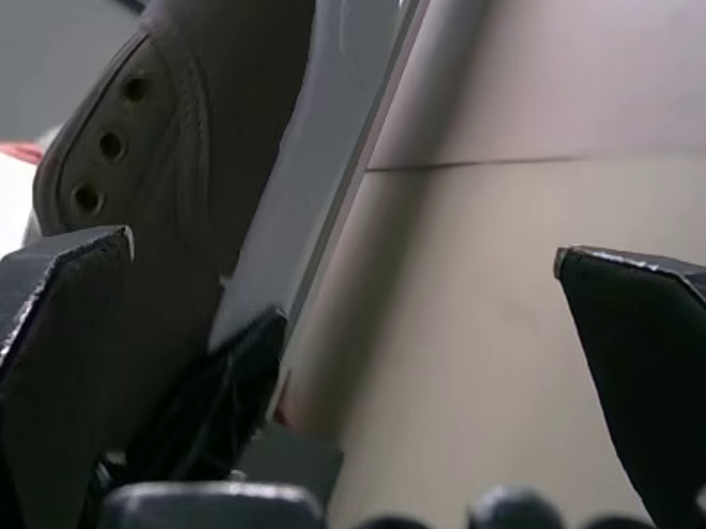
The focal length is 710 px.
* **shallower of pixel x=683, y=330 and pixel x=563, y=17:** pixel x=683, y=330
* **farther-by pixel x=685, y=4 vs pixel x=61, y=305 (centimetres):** 22.4
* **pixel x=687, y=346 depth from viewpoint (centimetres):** 7.9
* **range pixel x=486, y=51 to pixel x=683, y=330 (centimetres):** 35.8
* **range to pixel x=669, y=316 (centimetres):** 8.1
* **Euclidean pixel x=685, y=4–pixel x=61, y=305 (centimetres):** 30.1
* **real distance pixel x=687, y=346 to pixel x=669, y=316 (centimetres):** 0.4
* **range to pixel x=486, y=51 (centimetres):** 41.0
